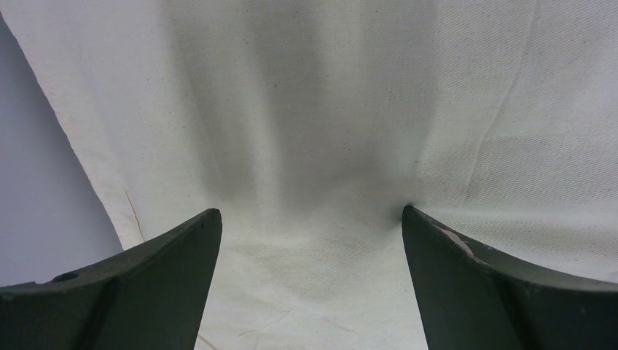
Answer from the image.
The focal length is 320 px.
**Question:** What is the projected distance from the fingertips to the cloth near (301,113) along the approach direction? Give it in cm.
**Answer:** 2.2

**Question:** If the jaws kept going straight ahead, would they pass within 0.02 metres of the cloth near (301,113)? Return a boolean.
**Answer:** false

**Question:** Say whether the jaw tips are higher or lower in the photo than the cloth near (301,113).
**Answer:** lower

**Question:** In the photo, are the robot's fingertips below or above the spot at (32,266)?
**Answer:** above

